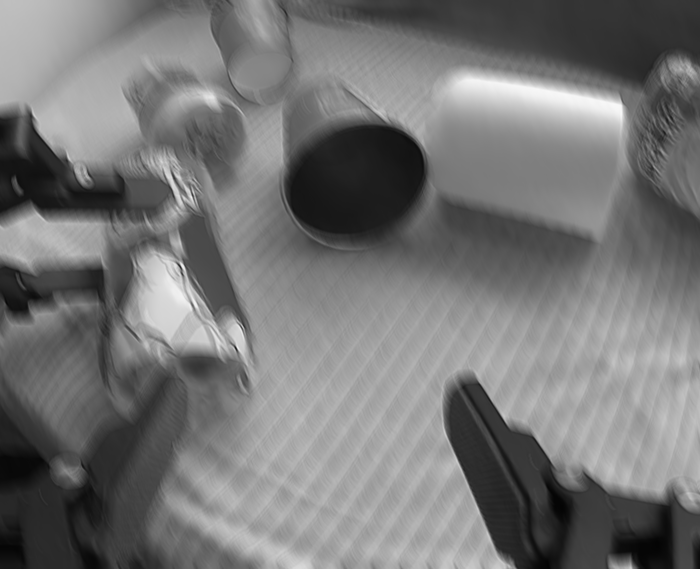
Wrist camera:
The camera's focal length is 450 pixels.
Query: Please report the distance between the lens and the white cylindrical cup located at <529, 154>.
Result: About 18.4cm from the camera.
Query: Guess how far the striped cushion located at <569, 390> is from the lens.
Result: Depth: 17.1cm.
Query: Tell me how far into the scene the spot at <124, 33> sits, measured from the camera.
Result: It's roughly 51.0cm from the lens.
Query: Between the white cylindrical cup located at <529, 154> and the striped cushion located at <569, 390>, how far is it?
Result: They're about 10.3cm apart.
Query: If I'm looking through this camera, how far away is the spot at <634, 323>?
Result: About 18.4cm from the camera.
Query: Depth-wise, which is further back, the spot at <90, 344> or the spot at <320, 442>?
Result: The farther one is the spot at <90, 344>.
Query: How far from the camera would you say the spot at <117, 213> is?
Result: The depth is 15.0cm.
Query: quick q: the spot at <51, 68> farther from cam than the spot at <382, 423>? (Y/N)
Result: Y
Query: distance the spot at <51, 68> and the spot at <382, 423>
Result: My estimate is 58.2cm.
